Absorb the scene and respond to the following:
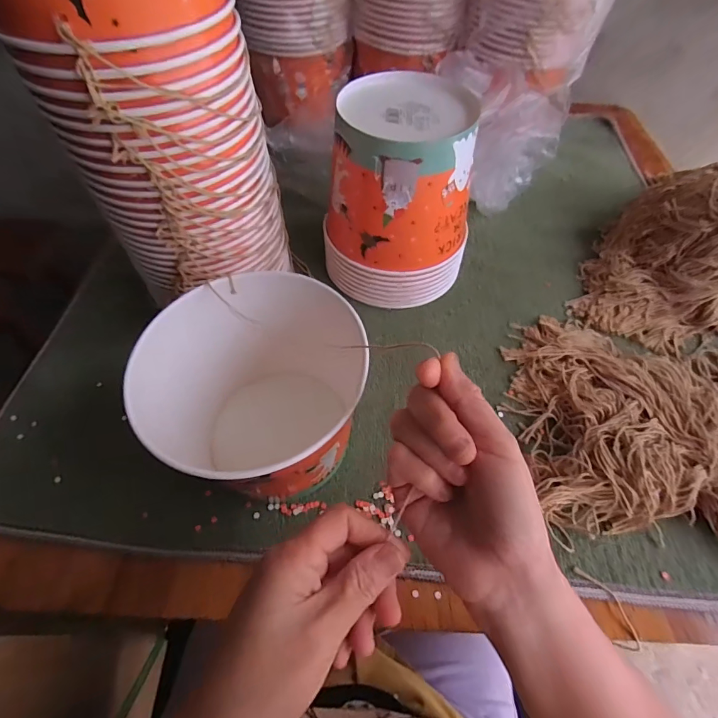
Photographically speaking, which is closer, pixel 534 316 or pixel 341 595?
pixel 341 595

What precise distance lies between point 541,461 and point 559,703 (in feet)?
0.620

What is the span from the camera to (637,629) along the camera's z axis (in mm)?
312

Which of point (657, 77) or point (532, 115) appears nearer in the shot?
point (532, 115)

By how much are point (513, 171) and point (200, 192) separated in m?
0.397

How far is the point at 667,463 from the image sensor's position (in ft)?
1.114

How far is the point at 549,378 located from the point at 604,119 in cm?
59.7

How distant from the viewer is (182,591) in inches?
12.82

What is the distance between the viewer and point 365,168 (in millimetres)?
363

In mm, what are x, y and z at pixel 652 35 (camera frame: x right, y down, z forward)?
(528, -581, 725)

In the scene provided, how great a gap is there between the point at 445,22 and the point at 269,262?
435 mm

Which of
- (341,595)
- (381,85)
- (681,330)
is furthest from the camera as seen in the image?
(681,330)

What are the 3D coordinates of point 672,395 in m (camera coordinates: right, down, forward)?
(0.300, 0.035, 0.387)

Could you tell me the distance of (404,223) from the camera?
0.391 metres

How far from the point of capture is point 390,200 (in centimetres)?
37.4

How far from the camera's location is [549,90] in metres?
0.588

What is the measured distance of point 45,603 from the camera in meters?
0.322

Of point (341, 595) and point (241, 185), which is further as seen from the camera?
point (241, 185)

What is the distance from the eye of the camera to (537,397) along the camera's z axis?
0.406 meters

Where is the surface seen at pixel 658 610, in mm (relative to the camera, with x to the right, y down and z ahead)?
(234, 197, 316)

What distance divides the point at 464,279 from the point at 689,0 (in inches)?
27.00

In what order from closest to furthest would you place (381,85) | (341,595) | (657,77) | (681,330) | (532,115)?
(341,595)
(381,85)
(681,330)
(532,115)
(657,77)

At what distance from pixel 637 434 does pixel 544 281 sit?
22.0 centimetres
